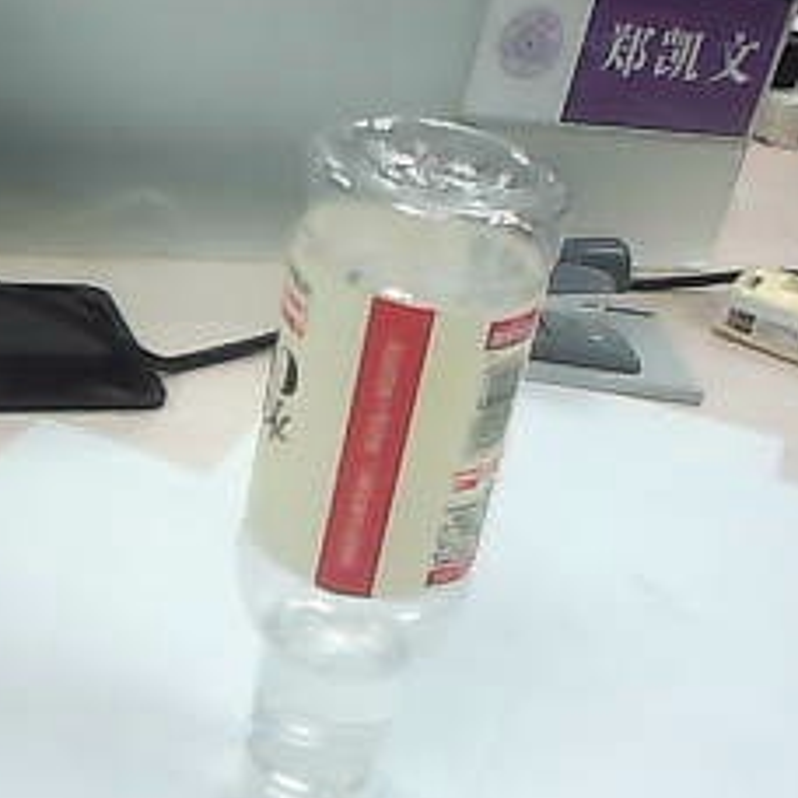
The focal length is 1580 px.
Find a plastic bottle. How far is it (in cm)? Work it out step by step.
Location: (421, 250)
Endpoints: (257, 453), (483, 504)
Size in pixels = sqrt((483 - 257)^2 + (504 - 453)^2) = 232 px
Physical size ≈ 5.8 cm
Depth = focal length * physical size / size in pixels = 1580 * 5.8 / 232 = 39.5 cm
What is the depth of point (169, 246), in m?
0.80
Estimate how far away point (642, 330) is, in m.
0.81
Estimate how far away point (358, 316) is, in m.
0.37
